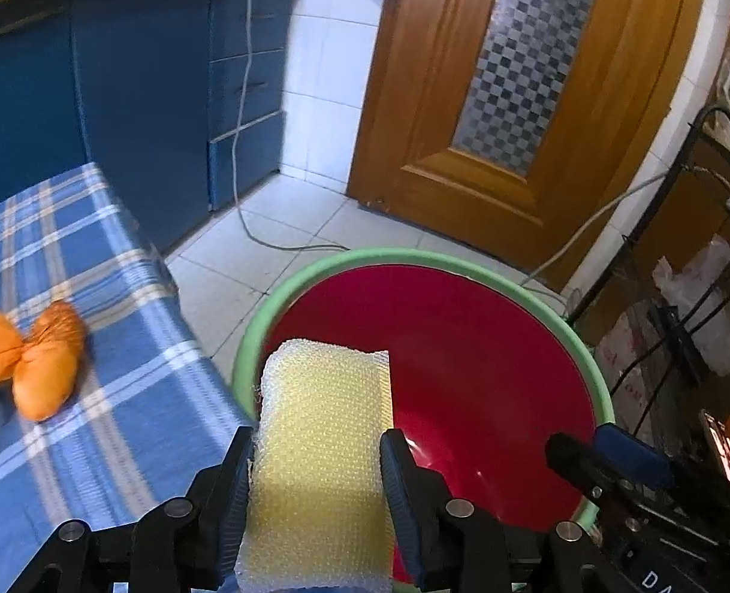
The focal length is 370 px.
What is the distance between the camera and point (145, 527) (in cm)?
5.6

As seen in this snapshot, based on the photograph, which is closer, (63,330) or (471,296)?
(63,330)

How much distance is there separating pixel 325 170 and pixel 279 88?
0.354m

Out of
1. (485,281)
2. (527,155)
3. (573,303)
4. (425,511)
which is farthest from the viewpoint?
(573,303)

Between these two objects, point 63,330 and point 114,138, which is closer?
point 63,330

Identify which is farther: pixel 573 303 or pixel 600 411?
pixel 573 303

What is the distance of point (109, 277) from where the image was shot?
18.0cm

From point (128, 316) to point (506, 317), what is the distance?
0.894ft

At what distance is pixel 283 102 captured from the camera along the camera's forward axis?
3.831ft

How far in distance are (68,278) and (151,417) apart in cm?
11.8

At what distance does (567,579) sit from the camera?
0.159ft

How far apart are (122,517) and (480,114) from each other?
1.154m

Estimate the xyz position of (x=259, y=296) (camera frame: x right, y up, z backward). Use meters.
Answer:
(-0.273, 0.003, -0.933)

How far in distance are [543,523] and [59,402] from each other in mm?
295

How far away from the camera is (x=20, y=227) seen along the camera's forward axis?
196 mm

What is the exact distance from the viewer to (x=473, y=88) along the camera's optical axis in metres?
0.915

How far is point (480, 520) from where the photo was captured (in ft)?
0.227

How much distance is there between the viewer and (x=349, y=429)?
0.367 feet

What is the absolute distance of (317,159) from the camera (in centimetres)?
129.8

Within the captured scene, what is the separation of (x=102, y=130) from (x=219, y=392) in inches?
27.92

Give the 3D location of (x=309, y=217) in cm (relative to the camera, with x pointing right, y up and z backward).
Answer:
(-18.0, 26.6, -121.1)

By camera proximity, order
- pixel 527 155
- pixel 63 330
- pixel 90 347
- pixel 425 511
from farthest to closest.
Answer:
pixel 527 155 → pixel 90 347 → pixel 63 330 → pixel 425 511

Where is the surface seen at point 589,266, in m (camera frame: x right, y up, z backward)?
(0.804, 0.128, -1.148)
